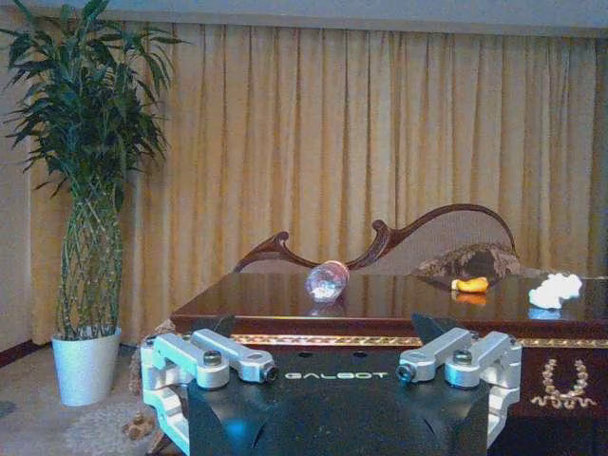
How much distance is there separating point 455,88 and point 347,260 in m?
1.508

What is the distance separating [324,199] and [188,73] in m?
1.332

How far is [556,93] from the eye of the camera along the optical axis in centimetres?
278.5

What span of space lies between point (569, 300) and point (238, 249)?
7.414 feet

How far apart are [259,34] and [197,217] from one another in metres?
1.392

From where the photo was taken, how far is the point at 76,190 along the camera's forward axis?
1.947m

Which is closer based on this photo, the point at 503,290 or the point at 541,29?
the point at 503,290

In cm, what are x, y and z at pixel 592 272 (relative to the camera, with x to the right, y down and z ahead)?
(211.8, 29.3, 275.5)

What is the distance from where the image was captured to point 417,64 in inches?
107.74

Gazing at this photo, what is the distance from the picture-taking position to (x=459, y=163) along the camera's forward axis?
2.765 metres

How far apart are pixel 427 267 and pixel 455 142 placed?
1252mm

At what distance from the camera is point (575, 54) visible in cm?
279.2

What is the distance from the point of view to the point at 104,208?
6.655 feet

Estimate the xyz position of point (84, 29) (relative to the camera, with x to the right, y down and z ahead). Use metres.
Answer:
(-1.106, -1.008, 1.843)

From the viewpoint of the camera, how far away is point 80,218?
77.72 inches

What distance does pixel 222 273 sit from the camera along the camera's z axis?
2.678 m

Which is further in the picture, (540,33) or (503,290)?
(540,33)

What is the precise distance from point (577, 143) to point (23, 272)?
411.8cm

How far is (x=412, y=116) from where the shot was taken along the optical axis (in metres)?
2.732

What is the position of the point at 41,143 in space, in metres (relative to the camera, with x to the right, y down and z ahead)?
(-1.409, -0.472, 1.969)

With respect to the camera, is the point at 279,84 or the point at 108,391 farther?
the point at 279,84

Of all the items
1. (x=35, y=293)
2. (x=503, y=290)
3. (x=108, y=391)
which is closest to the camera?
(x=503, y=290)

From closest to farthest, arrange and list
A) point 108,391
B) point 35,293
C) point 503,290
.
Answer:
point 503,290 < point 108,391 < point 35,293
